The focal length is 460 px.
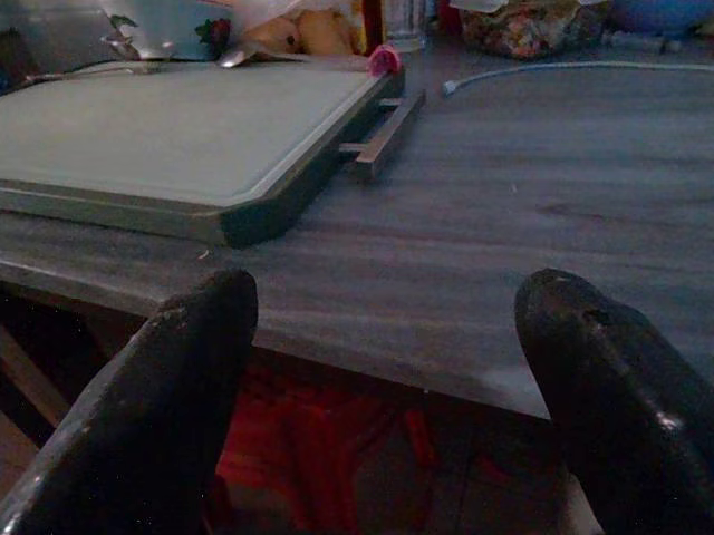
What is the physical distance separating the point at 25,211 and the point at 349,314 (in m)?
0.210

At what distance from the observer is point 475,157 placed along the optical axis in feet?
0.908

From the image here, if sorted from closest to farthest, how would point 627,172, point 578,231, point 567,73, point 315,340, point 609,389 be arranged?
point 609,389
point 315,340
point 578,231
point 627,172
point 567,73

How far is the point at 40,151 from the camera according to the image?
0.291 metres

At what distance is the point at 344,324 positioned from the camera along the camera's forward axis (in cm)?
17.3

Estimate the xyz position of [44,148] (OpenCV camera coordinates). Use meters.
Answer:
(-0.207, -0.077, 0.295)

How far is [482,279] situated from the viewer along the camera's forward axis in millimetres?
186

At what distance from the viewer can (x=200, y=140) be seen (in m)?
0.285

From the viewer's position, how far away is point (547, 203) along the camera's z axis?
22.8 centimetres

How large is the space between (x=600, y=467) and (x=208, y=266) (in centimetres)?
17.9

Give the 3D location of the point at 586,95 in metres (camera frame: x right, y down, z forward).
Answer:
(0.177, -0.134, 0.352)

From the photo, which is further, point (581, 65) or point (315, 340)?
point (581, 65)

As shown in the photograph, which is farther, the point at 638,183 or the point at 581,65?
the point at 581,65

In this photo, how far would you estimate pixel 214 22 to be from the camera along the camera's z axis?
1.478 feet

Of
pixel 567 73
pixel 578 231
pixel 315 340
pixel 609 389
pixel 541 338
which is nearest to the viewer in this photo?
pixel 609 389

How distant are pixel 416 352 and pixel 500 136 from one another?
197 millimetres

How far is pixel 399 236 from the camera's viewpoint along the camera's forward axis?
0.216 m

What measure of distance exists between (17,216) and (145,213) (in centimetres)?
9.8

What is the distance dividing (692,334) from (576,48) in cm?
40.1

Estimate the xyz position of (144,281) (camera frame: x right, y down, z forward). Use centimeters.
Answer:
(-9.8, 0.7, 20.6)

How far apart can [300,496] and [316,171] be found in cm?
37.4

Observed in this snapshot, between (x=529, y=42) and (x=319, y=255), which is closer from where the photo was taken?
(x=319, y=255)

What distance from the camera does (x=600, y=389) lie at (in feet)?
0.217
